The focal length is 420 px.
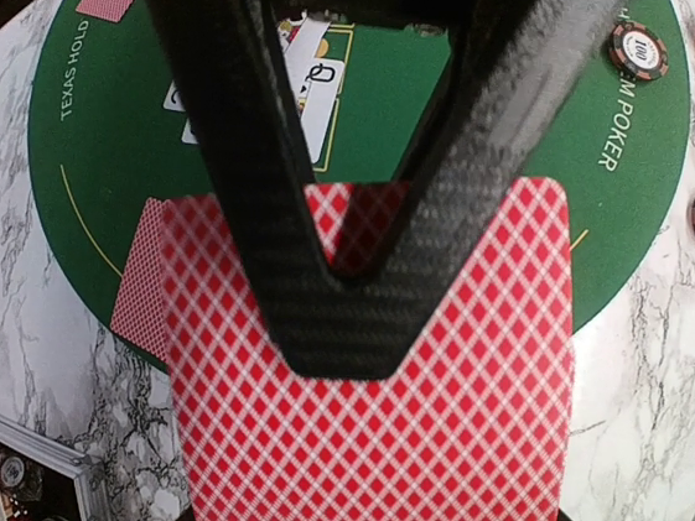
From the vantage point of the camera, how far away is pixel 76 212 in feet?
0.81

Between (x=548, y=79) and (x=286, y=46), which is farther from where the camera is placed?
(x=286, y=46)

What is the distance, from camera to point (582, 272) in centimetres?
19.9

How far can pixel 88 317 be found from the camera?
0.801 ft

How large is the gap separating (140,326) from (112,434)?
8.7 centimetres

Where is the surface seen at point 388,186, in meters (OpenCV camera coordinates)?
(0.005, -0.010, 0.054)

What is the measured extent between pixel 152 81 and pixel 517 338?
272 millimetres

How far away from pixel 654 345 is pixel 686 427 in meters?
0.07

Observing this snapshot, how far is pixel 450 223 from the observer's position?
47mm

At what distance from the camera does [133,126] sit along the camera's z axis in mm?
240

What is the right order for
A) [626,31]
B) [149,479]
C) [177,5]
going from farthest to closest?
[149,479] → [626,31] → [177,5]

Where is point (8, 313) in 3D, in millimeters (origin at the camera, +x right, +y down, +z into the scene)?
(-273, 39, 258)

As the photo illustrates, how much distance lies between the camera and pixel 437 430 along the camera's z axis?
5.5 cm

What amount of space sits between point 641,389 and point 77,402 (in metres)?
0.37

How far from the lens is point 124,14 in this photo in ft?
0.81

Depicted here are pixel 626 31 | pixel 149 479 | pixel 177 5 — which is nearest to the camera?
pixel 177 5

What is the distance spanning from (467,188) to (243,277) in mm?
33

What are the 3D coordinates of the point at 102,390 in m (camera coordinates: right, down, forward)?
(-0.168, 0.086, 0.242)

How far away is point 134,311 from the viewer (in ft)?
0.77

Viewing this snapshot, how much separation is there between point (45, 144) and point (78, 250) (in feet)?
0.31

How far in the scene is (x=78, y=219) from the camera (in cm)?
24.5

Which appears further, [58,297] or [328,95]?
[58,297]

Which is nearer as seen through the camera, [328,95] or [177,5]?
[177,5]
